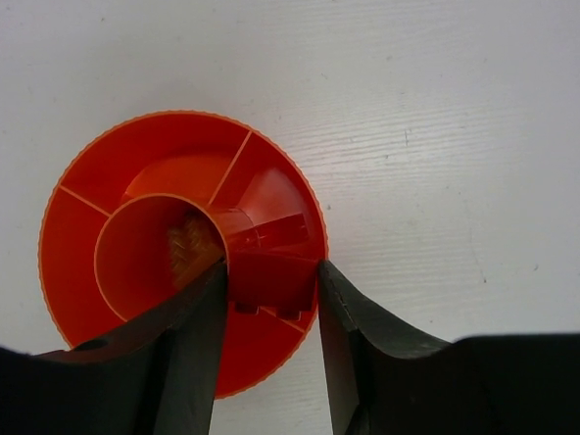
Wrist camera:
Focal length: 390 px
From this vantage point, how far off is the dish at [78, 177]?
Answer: 7.8 inches
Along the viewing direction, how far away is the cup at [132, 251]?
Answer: 7.7 inches
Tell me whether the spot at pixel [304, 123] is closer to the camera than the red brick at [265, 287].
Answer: nope
